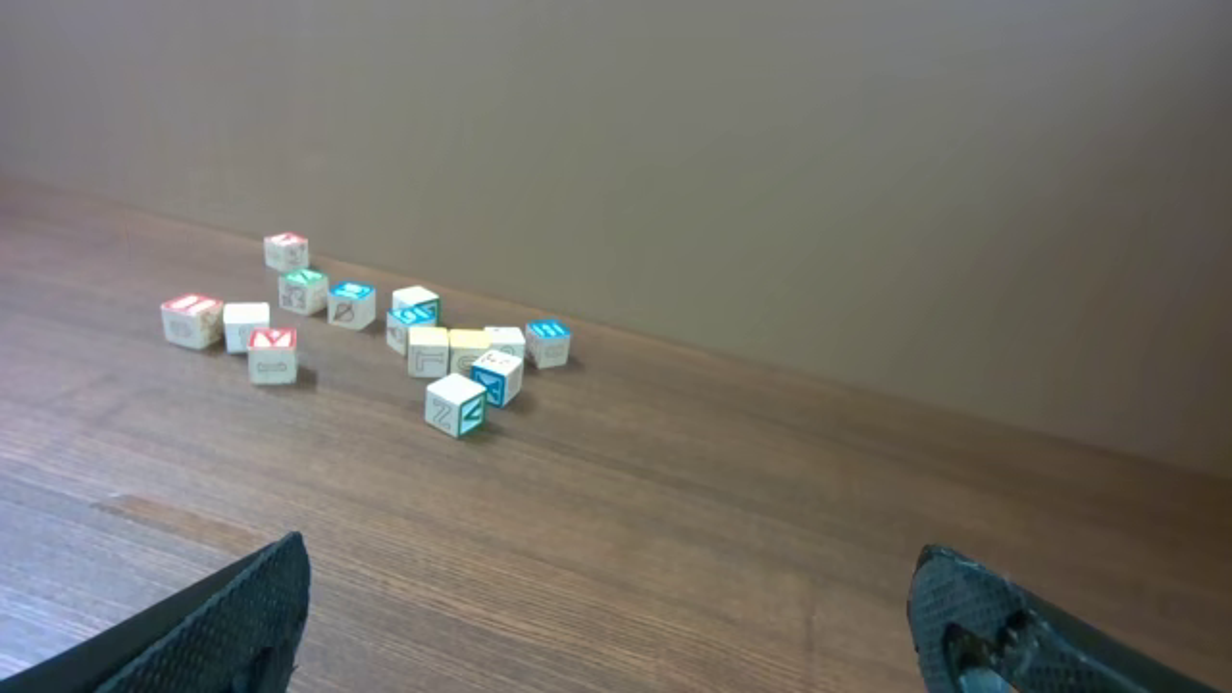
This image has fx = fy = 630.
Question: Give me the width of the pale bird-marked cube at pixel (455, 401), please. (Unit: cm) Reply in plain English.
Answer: 4.0 cm or so.

